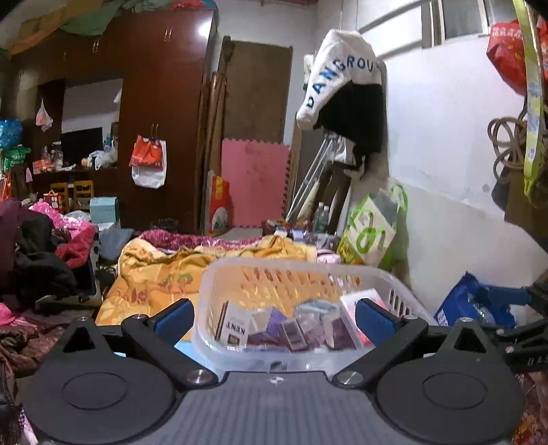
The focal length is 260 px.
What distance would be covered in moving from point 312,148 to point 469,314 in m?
2.413

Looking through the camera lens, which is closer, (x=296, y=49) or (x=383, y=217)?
(x=383, y=217)

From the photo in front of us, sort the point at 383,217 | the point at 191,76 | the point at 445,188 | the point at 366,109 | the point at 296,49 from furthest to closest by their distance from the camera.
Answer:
the point at 296,49 > the point at 191,76 > the point at 366,109 > the point at 383,217 > the point at 445,188

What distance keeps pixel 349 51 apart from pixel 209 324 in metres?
1.383

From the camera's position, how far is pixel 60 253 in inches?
28.72

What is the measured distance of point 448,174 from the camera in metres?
0.785

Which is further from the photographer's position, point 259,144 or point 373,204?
point 259,144

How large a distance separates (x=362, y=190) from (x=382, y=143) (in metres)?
0.330

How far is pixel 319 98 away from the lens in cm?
100.7

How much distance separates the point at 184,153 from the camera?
6.959ft

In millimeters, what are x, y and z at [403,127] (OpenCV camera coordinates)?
(630, -560, 1034)

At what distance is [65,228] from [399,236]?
1651 millimetres

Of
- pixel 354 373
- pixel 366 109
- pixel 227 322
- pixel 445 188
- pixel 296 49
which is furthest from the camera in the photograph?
pixel 296 49

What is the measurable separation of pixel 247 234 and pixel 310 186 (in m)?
1.102

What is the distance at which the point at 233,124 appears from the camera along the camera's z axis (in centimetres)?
255.4

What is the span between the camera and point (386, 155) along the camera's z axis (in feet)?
3.921

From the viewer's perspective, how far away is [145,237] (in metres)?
1.182

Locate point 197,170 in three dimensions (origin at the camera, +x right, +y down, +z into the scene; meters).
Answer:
(-0.723, -0.688, 2.283)

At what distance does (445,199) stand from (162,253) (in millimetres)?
1215

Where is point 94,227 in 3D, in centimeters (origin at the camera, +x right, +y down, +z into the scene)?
(-75.7, -6.4, 88.1)

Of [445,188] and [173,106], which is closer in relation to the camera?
[445,188]

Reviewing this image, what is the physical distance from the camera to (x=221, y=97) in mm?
2342

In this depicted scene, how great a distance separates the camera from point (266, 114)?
260.2cm
